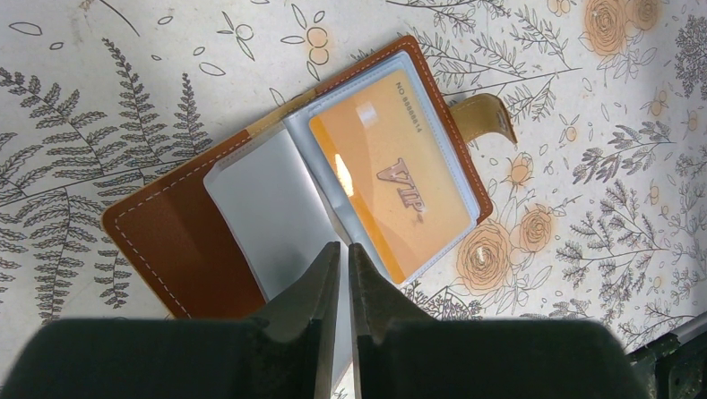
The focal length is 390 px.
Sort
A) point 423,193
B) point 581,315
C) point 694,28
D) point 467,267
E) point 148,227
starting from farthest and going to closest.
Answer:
point 694,28
point 581,315
point 467,267
point 423,193
point 148,227

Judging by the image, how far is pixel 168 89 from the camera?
14.8 cm

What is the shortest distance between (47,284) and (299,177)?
0.326 ft

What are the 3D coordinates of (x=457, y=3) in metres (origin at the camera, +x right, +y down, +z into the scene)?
(0.054, -0.101, 0.199)

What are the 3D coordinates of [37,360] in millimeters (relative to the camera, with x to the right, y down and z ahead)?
(-26, 13, 31)

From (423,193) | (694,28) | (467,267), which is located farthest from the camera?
(694,28)

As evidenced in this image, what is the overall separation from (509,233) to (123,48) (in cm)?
20.9

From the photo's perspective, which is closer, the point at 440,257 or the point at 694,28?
the point at 440,257

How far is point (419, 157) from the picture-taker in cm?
18.1

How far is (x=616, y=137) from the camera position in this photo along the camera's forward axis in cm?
25.8

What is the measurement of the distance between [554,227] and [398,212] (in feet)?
0.400

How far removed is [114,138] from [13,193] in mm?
37

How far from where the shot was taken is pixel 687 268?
0.305m

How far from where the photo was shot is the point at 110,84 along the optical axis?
0.459ft

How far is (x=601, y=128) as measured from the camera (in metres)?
0.251

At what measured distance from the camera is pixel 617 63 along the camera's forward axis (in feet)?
0.829

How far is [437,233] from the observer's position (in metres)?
0.188

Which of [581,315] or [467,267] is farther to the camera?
[581,315]

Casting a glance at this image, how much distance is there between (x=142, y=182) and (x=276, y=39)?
0.261ft

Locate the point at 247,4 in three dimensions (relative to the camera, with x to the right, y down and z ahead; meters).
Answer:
(-0.043, -0.080, 0.157)

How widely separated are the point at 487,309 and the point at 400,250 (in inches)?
3.20

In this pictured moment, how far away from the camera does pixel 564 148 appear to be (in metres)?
0.238

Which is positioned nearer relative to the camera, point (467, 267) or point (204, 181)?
point (204, 181)
